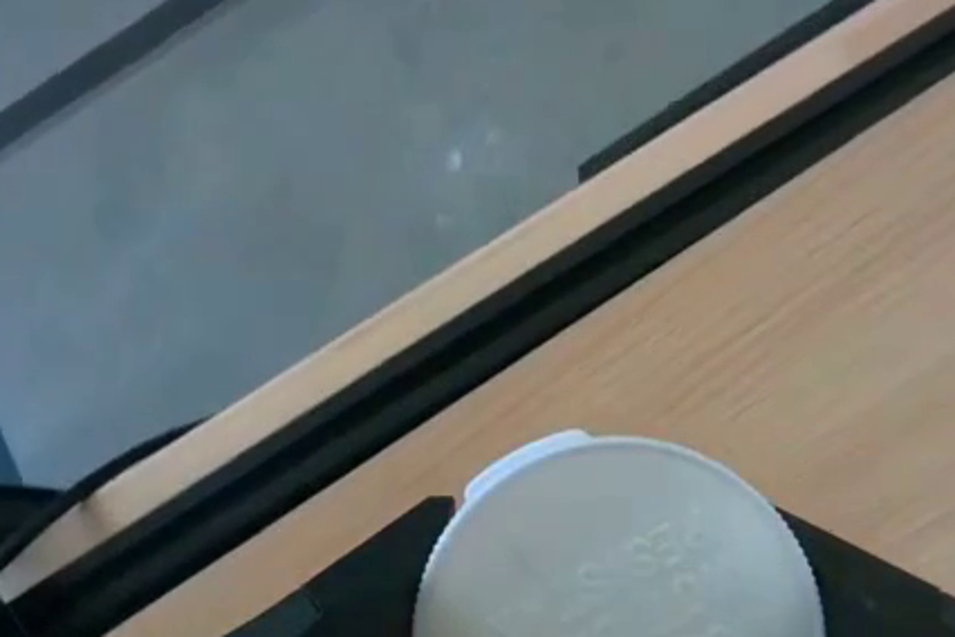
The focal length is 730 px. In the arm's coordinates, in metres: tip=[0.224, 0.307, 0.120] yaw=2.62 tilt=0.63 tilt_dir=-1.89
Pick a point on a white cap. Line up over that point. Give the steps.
White cap: at (622, 611)
Where the gripper would land: (598, 530)
Error right in the picture ≈ 0.003 m
Error up in the picture ≈ -0.012 m
Picture right, in the arm's axes = (cos(yaw), sin(yaw)) = (cos(2.62), sin(2.62)) = (-0.867, 0.498)
Picture up, in the arm's axes = (-sin(yaw), cos(yaw)) = (-0.498, -0.867)
Move = error right × picture right + error up × picture up = 0.003 × (-0.867, 0.498) + (-0.012) × (-0.498, -0.867) = (0.003, 0.012) m
New position = tip + move = (0.224, 0.307) + (0.003, 0.012) = (0.227, 0.319) m
Distance to move = √(0.003² + 0.012²) = 0.012 m
Lined up before moving (within 0.02 m)? 0.012 < 0.02, so yes
